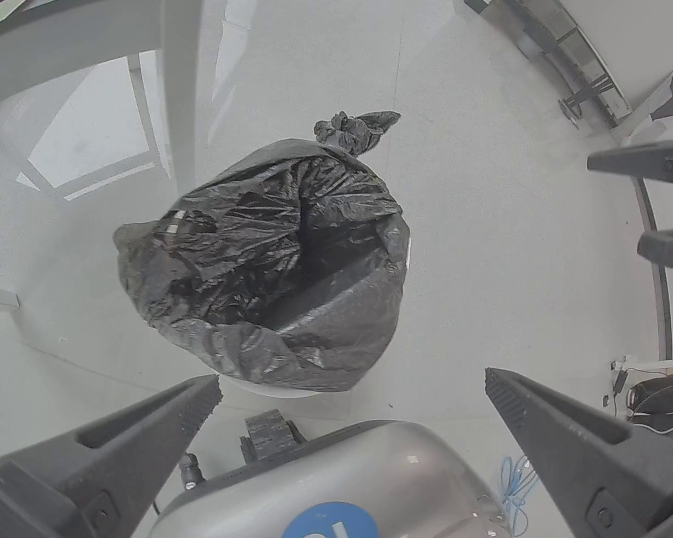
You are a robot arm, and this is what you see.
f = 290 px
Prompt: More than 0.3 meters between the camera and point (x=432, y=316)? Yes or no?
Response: Yes

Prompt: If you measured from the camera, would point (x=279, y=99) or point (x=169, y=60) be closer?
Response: Point (x=169, y=60)

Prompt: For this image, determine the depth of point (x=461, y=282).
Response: Roughly 0.690 meters

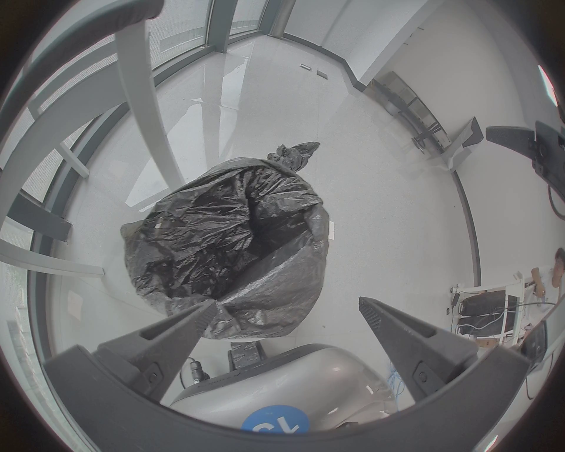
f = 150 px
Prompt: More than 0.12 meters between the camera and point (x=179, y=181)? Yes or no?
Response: Yes

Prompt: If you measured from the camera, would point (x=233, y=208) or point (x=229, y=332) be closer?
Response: Point (x=229, y=332)

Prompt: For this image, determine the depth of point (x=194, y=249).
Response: Roughly 0.169 meters

